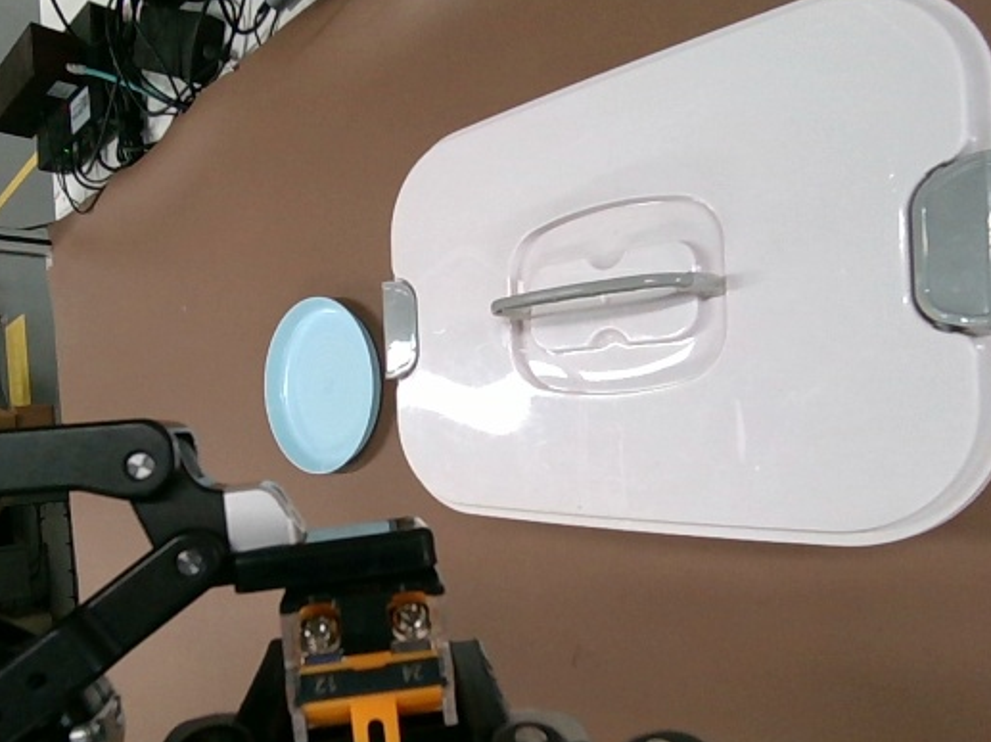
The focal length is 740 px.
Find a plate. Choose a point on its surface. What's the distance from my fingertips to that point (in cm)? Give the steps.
Where the fingertips would meet: pixel (379, 677), depth ≈ 16.4 cm
Plate: pixel (322, 371), depth ≈ 76.9 cm
Ahead = object depth − fingertip depth = 76.9 − 16.4 = 60.5 cm
Right of the fingertips ≈ -9.8 cm
Down from the fingertips ≈ -9.8 cm
Straight-line distance = √(ahead² + right² + down²) = √(60.5² + (-9.8)² + (-9.8)²) = 62.1 cm
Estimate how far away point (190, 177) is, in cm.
97.6
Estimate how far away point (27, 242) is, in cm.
130.4
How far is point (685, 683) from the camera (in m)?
0.516
